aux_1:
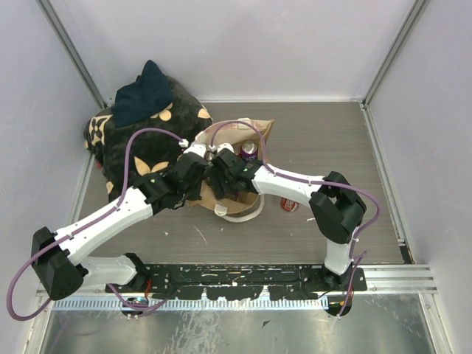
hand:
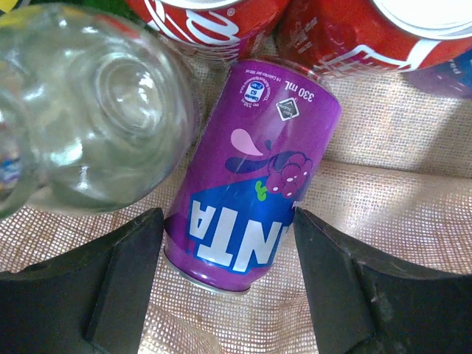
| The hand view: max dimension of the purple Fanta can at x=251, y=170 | 10.7 centimetres |
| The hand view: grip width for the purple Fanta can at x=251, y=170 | 5.6 centimetres |
